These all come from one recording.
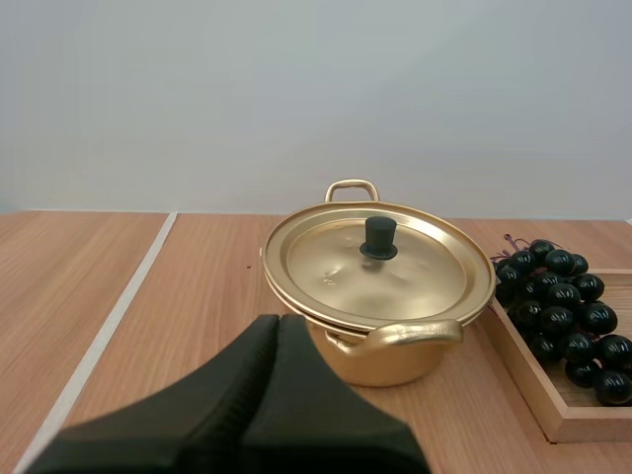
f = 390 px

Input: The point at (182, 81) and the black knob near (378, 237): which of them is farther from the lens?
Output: point at (182, 81)
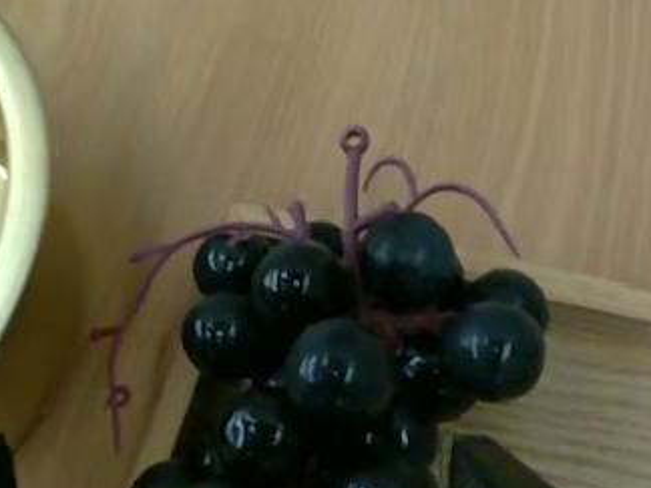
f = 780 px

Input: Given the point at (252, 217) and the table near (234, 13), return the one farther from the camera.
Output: table near (234, 13)
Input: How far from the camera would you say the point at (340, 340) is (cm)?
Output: 14.5
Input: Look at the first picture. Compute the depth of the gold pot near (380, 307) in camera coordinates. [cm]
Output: 23.9
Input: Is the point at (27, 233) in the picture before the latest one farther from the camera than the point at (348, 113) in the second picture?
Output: yep
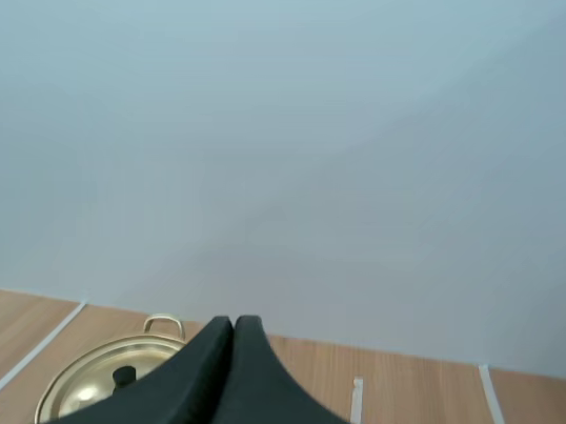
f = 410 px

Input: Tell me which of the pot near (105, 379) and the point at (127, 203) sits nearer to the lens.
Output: pot near (105, 379)
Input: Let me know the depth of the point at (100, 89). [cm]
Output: 49.3
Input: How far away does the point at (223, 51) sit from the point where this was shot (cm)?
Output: 44.3
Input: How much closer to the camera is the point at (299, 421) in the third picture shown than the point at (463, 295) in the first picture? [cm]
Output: 19.5
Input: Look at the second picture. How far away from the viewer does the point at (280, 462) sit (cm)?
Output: 14.8
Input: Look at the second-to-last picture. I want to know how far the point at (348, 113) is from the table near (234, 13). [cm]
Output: 6.0
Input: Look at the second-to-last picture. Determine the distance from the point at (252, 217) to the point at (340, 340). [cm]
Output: 8.5
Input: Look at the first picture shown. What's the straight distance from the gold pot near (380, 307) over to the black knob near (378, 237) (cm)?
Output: 5.4
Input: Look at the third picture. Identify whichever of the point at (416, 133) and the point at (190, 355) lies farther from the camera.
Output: point at (416, 133)
